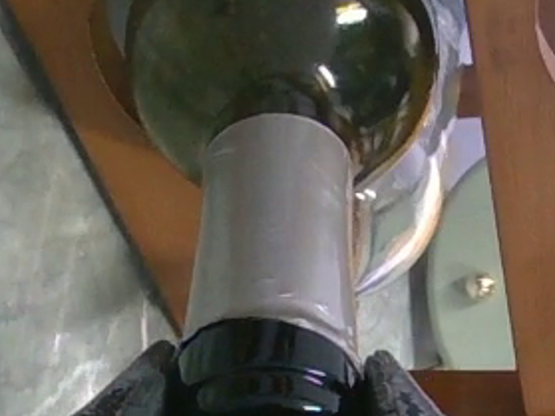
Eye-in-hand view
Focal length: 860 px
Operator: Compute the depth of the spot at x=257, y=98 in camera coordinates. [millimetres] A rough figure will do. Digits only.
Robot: 160
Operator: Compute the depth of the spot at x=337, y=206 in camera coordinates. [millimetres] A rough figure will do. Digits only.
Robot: 149
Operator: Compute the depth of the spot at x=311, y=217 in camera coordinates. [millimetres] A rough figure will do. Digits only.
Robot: 143
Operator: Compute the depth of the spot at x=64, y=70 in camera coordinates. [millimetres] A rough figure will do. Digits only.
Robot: 231
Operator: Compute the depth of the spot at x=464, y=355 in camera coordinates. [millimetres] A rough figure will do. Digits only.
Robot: 648
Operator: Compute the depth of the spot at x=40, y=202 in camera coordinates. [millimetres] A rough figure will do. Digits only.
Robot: 236
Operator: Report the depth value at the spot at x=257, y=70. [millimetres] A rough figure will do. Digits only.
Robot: 162
